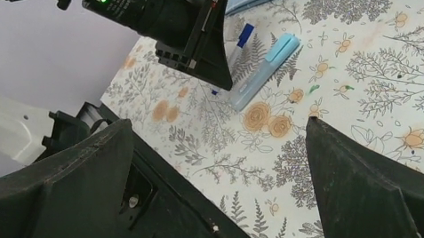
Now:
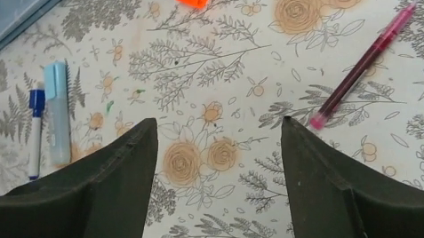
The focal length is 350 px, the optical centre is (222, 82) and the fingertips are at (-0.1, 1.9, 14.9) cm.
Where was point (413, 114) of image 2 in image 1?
out of view
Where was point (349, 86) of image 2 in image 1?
out of view
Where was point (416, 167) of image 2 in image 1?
out of view
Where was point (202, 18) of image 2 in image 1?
out of view
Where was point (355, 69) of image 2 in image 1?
out of view
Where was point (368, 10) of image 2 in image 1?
out of view
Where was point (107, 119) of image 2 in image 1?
[305, 98]
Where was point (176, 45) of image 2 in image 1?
[407, 60]
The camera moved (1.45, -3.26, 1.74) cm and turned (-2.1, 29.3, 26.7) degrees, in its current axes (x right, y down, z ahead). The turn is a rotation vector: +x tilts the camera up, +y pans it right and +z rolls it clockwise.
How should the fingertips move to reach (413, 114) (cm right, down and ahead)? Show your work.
Match in image 1: out of view, so can't triangulate
Depth ≈ 24.8 cm
Right of the camera ≈ 13.7 cm
Down from the camera ≈ 2.2 cm
From the fingertips = (right, down, depth) - fingertips = (13.7, 2.2, 24.8) - (-0.1, 1.9, 14.9) = (13.8, 0.3, 9.9) cm
If I closed now, would that point be between the fingertips? no
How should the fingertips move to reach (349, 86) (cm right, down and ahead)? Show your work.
Match in image 1: out of view, so can't triangulate
Depth ≈ 26.4 cm
Right of the camera = (x - centre x) × depth / focal length = (349 - 222) × 26.4 / 350 = 9.6 cm
Down from the camera = (y - centre y) × depth / focal length = (86 - 82) × 26.4 / 350 = 0.3 cm
From the fingertips = (right, down, depth) - fingertips = (9.6, 0.3, 26.4) - (-0.1, 1.9, 14.9) = (9.7, -1.6, 11.5) cm
If I closed now, would that point be between the fingertips? no
